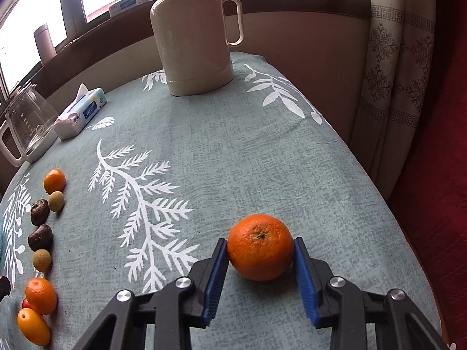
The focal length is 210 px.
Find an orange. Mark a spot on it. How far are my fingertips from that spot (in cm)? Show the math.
Where the fingertips would meet: pixel (262, 247), depth ≈ 12.9 cm
Orange: pixel (260, 252), depth ≈ 10.0 cm
Forward = object depth − fingertip depth = 10.0 − 12.9 = -2.9 cm
Right of the fingertips ≈ -0.1 cm
Down from the fingertips ≈ -0.6 cm
Total distance = √(forward² + right² + down²) = √((-2.9)² + (-0.1)² + (-0.6)²) = 3.0 cm
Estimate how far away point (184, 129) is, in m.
0.231
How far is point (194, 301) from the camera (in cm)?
6.7
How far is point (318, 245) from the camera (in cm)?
13.0
